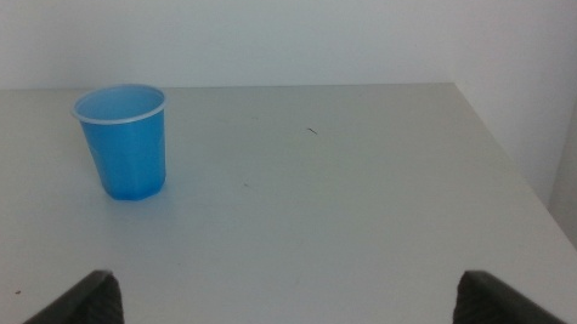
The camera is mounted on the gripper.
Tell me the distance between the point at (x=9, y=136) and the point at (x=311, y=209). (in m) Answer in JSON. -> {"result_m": 0.327}
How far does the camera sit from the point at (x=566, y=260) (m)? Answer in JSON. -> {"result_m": 0.374}
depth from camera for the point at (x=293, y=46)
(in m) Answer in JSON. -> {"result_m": 0.626}
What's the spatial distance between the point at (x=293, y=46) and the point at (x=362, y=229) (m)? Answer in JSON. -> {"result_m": 0.291}
